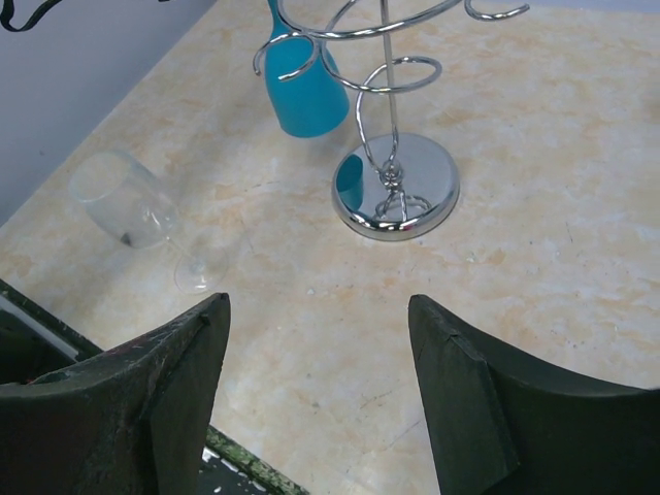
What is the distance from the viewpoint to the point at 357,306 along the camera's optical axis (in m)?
0.418

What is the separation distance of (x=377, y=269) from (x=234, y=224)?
195mm

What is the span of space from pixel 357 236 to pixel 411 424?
0.204 meters

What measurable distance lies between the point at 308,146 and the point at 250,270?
0.192 metres

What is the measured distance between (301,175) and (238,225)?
0.103m

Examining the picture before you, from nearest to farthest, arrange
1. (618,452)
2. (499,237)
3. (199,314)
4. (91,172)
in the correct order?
(618,452)
(199,314)
(91,172)
(499,237)

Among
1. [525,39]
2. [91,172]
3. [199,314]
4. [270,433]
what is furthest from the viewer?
[525,39]

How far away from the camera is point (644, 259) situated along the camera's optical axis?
14.81 inches

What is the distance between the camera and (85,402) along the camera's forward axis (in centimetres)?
6.0

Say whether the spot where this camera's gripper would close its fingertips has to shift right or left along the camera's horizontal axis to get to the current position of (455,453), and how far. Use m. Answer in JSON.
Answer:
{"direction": "right", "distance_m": 0.034}

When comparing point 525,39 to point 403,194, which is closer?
point 403,194

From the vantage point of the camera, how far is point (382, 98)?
56.3 cm

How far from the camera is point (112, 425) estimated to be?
0.218 feet

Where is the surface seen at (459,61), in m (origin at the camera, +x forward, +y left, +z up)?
(0.565, -0.183, 0.267)

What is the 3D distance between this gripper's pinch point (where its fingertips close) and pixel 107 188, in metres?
0.263

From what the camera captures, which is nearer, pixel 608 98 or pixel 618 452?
pixel 618 452

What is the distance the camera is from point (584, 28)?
544 mm

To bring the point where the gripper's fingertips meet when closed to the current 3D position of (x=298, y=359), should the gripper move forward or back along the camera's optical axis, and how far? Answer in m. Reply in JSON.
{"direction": "forward", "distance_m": 0.256}

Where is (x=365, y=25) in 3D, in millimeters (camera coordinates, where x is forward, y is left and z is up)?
(656, -58, 369)

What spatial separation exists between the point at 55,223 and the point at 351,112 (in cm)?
46.1

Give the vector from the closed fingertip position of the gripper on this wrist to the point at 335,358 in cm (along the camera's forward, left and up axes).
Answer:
(24.7, -0.9, -8.5)

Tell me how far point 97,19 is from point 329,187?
1.798 feet

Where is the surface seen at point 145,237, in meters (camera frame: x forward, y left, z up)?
(0.367, 0.168, 0.012)

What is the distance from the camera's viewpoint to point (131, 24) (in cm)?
74.2

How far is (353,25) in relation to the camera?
0.664m

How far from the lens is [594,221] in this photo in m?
0.406

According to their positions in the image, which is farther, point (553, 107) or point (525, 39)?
point (525, 39)
